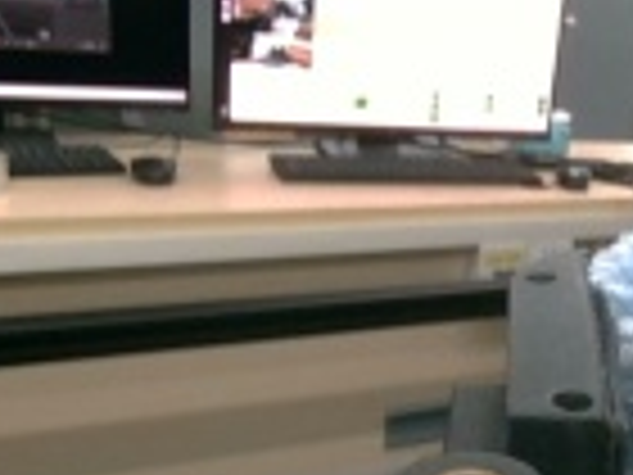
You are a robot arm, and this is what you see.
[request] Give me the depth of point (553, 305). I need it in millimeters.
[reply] roughly 99 mm
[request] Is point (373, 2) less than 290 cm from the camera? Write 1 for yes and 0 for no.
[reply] 1
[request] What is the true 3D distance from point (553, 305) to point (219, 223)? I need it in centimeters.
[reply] roughly 122.7 cm
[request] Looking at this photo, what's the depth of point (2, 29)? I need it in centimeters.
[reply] roughly 157.0 cm
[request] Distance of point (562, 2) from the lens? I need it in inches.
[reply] roughly 68.9 in
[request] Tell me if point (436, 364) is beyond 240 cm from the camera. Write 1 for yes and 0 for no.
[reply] 0
